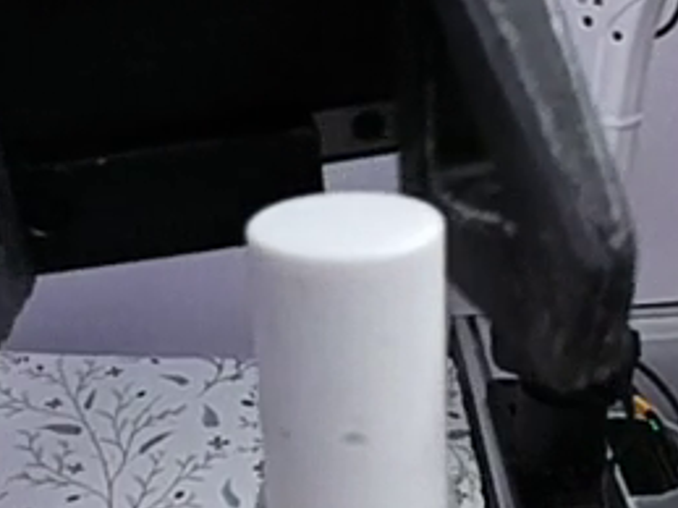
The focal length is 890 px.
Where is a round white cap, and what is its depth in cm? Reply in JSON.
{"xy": [344, 265], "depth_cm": 6.3}
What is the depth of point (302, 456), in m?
0.067
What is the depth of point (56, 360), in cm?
70.3
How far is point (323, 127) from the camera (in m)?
0.143
